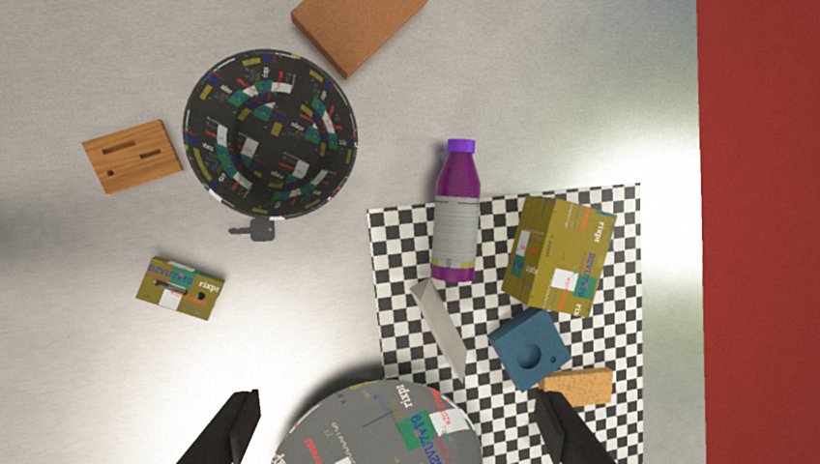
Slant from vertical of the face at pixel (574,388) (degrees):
90
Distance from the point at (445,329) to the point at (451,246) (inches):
4
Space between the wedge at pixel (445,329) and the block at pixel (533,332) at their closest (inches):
1
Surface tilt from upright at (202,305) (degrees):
90
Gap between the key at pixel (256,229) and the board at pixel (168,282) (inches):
2
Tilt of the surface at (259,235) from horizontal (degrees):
0
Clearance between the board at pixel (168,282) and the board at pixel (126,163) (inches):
3
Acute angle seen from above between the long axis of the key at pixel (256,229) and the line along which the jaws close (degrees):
1
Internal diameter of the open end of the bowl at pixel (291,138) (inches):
6
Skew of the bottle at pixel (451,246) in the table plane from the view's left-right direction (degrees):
87
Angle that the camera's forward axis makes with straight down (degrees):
14
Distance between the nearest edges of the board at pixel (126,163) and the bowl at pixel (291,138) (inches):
2
